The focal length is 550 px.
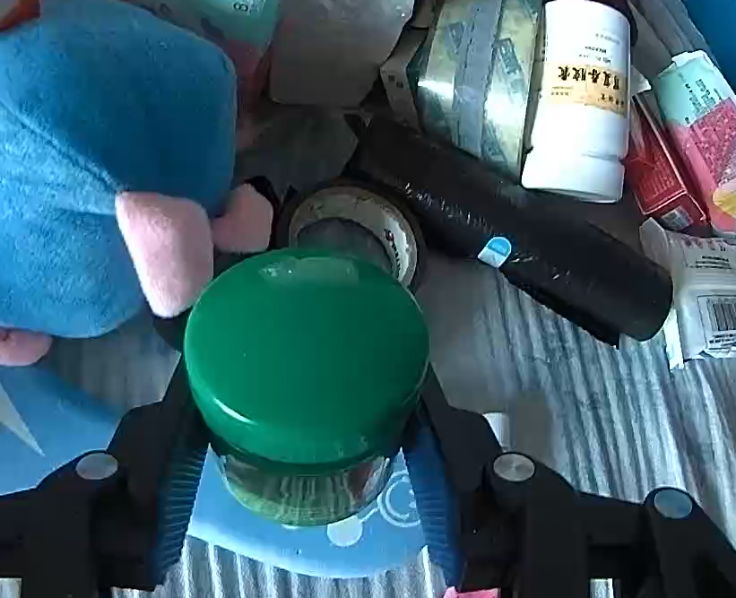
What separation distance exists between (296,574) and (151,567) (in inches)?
3.87

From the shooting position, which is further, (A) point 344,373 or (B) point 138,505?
(A) point 344,373

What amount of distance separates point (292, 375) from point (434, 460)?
0.095 feet

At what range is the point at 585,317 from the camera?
218mm

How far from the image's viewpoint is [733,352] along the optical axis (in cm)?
23.1

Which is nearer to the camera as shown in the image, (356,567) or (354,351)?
(354,351)

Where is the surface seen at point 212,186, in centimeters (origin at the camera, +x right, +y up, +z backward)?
(-4.4, 3.1, -14.8)

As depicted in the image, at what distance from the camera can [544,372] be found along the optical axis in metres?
0.21

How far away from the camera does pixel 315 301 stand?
104 mm

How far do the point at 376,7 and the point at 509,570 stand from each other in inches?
7.84

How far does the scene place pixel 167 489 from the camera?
80mm

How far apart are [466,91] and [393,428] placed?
5.79 inches

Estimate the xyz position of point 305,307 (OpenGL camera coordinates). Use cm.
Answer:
(-1.2, -0.2, -10.4)

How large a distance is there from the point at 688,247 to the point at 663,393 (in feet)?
0.24

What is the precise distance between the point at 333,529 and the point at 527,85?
16.8 cm

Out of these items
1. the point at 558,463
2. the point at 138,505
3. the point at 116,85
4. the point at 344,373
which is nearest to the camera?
the point at 138,505

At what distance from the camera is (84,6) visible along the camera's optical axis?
0.420ft

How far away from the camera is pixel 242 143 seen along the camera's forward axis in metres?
0.22

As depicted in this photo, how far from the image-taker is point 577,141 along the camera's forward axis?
0.19 m

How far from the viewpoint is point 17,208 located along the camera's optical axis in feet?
0.38

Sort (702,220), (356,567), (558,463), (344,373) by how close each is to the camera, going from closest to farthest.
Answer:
(344,373), (356,567), (558,463), (702,220)

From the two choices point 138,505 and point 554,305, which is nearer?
point 138,505

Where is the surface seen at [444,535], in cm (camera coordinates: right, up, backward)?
(1.3, -3.7, -8.1)
